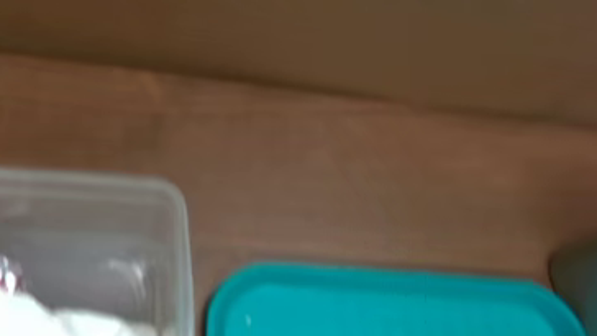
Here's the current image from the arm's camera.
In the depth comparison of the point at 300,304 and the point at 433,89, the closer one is the point at 300,304.
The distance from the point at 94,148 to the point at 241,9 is 0.164 meters.
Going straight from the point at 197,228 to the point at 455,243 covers 0.220 meters.
